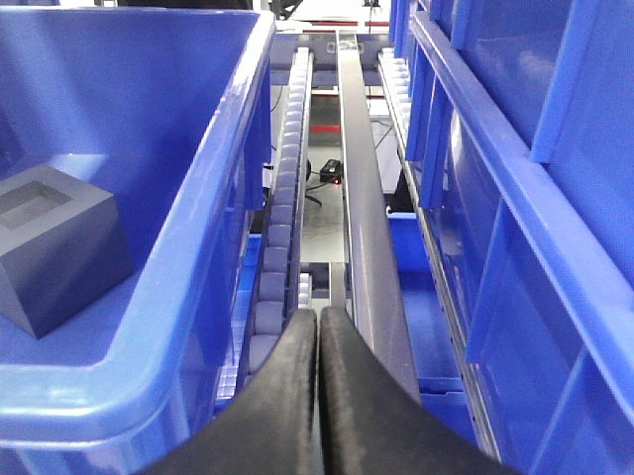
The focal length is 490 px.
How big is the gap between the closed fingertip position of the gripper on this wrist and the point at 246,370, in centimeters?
25.0

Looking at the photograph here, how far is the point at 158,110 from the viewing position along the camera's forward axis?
0.561 meters

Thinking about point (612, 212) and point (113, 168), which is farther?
point (113, 168)

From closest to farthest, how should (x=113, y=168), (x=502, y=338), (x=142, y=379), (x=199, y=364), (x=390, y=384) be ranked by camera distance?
(x=390, y=384) → (x=142, y=379) → (x=199, y=364) → (x=502, y=338) → (x=113, y=168)

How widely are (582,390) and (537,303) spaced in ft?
0.210

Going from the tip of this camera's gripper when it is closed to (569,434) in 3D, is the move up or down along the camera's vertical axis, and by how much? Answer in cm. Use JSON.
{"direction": "down", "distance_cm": 5.8}

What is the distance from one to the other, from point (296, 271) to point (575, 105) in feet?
0.959

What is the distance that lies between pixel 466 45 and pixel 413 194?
0.226 m

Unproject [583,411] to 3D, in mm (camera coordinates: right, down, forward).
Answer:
(103, 73, 190)

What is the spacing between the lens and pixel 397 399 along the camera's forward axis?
78 millimetres

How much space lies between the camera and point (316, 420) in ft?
0.360

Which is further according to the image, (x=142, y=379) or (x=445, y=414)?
(x=445, y=414)

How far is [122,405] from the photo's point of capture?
0.444 feet

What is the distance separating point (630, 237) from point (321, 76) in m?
0.846

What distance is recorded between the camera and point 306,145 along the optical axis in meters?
0.654

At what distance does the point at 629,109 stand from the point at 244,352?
28.5 cm

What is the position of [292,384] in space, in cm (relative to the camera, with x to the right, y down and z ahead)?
(-0.4, 2.7, 8.2)

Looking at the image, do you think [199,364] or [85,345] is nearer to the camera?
[199,364]

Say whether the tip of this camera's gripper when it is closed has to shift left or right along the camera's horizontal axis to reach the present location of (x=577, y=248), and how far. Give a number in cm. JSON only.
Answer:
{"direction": "right", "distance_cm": 9.8}

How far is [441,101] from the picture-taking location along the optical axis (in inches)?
16.71

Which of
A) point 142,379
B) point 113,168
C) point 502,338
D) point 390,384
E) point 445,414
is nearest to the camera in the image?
point 390,384

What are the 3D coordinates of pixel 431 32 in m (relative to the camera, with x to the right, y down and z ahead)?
(0.104, -0.170, 0.444)

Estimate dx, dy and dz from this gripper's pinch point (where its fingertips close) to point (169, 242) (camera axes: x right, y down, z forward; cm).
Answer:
(-5.7, -2.1, 7.0)

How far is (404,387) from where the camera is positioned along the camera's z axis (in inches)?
11.98

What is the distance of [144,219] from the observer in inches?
19.27

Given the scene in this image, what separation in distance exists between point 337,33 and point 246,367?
795 mm

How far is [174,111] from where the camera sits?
0.561m
